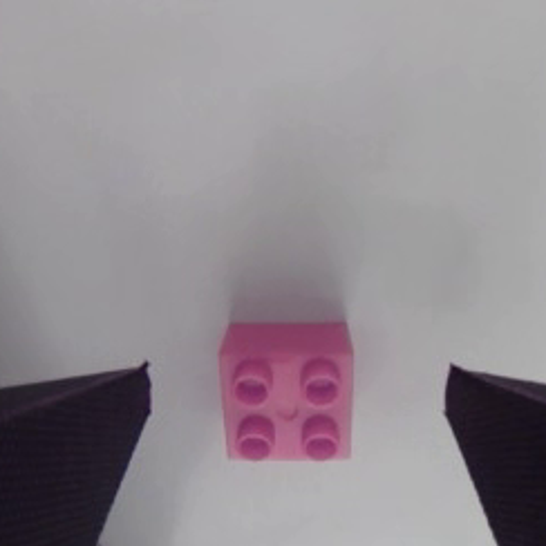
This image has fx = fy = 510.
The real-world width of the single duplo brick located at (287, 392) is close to 3.1 centimetres.
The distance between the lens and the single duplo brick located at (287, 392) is 11.6 centimetres.
